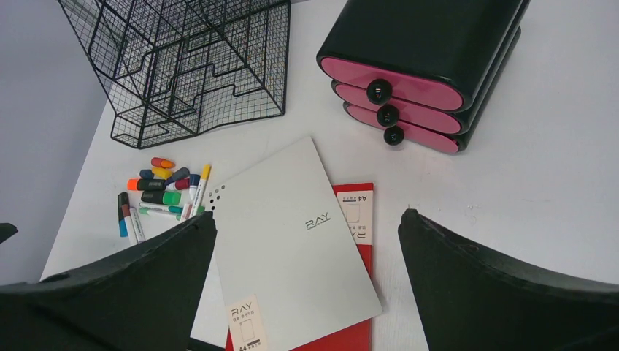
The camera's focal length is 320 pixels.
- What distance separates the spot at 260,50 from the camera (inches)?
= 27
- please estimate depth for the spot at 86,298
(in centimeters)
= 6
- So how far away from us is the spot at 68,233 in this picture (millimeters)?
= 764
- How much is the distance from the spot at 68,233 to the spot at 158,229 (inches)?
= 12
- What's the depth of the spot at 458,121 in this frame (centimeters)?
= 37
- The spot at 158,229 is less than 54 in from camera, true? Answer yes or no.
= yes
